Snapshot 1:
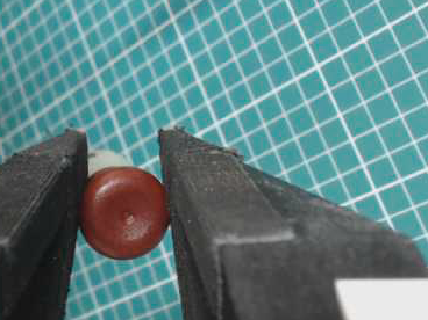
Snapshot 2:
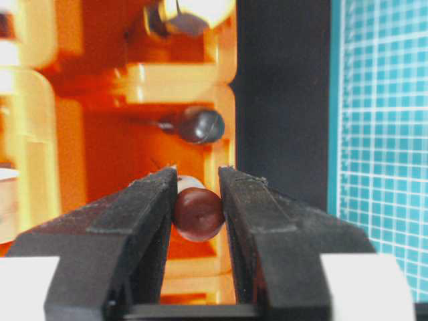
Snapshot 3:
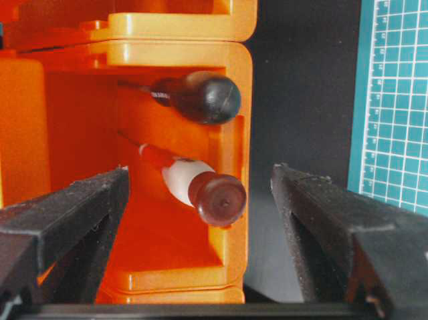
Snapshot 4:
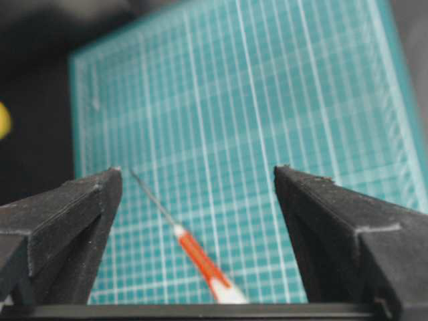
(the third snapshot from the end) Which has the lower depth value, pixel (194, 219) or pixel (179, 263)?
pixel (194, 219)
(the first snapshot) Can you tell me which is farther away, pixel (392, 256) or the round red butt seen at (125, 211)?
round red butt seen at (125, 211)
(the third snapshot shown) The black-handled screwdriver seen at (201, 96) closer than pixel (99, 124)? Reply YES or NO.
YES.
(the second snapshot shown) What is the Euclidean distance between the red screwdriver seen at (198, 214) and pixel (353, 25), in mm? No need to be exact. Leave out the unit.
255
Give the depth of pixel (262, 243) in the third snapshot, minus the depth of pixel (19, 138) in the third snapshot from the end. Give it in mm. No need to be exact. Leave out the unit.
217
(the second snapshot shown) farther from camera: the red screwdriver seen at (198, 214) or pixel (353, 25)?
pixel (353, 25)
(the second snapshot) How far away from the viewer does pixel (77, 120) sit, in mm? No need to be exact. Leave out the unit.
208
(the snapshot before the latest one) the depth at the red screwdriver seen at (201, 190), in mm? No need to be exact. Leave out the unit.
152
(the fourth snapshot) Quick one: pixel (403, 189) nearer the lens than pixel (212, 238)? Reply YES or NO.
YES.
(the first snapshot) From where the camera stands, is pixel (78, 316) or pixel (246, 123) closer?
pixel (246, 123)
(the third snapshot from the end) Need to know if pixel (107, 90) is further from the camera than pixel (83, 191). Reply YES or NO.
YES.
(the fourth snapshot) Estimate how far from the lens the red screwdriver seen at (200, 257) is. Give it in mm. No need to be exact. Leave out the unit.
321
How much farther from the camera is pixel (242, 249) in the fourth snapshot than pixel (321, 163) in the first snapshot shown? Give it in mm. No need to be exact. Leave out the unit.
46
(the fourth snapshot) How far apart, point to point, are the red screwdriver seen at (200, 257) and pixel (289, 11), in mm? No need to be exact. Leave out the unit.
208
